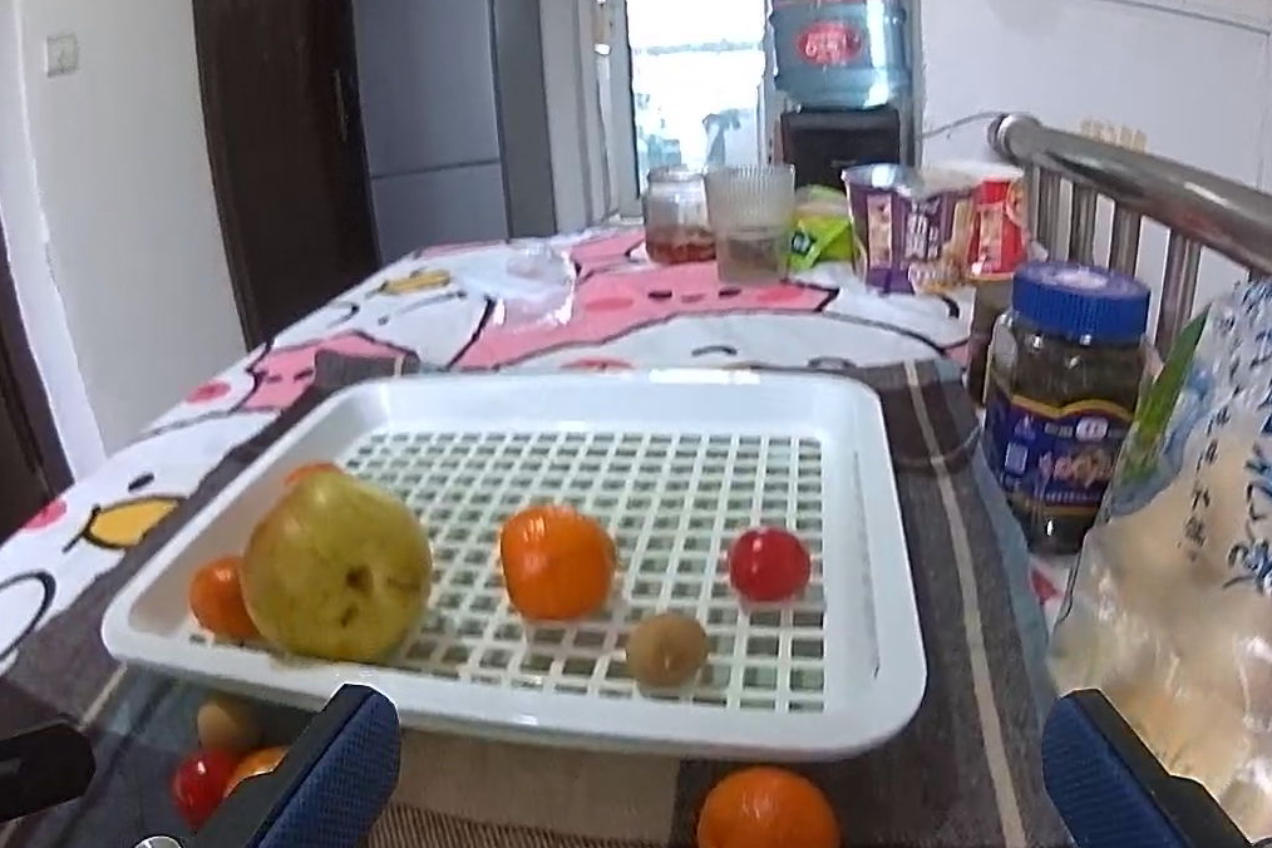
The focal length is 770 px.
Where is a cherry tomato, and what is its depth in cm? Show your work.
Position in the image: (765, 563)
Edges: (728, 565), (810, 565)
Apparent span = 810 - 728 = 82 px
Actual span: about 3.0 cm
Distance from the camera = focal length * actual span / apparent span = 770 * 3.0 / 82 = 28.2 cm
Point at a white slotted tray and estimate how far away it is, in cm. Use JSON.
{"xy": [681, 462], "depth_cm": 38.8}
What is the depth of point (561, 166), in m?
2.825
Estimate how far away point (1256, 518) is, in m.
0.170
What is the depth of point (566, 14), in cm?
255.4
